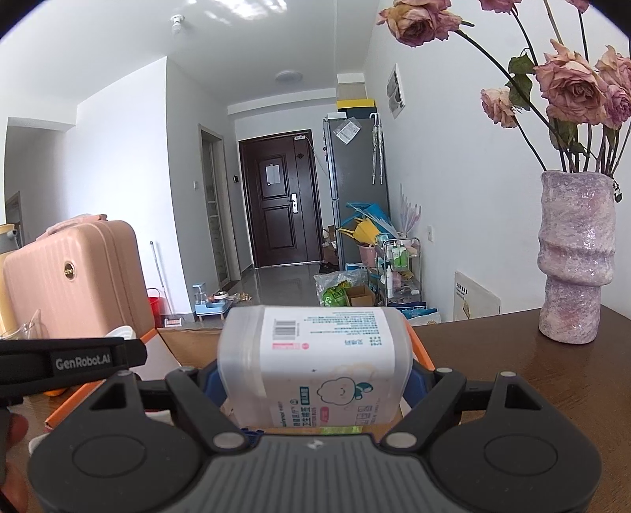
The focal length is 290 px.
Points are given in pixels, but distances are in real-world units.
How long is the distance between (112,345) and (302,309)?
9.2cm

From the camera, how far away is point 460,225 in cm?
118.7

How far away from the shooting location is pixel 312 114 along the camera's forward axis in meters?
3.96

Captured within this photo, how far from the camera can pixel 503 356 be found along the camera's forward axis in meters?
0.32

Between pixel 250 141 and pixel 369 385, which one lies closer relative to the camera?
pixel 369 385

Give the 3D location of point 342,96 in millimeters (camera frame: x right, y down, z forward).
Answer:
(316, -2303, 3047)

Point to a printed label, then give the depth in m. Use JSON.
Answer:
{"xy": [316, 359], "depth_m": 0.105}

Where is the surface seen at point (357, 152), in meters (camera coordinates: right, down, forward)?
(0.398, -1.280, 2.616)

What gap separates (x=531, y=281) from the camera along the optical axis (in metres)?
0.69

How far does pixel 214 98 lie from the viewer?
10.672ft

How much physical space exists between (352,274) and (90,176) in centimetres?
292.7

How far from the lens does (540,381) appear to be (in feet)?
0.83

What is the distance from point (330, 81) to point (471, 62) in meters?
3.32

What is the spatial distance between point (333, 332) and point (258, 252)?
15.373 feet

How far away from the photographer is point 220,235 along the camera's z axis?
12.060 ft

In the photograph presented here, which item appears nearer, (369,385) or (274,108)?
(369,385)

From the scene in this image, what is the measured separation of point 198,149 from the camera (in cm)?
292.6

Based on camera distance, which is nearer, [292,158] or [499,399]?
[499,399]
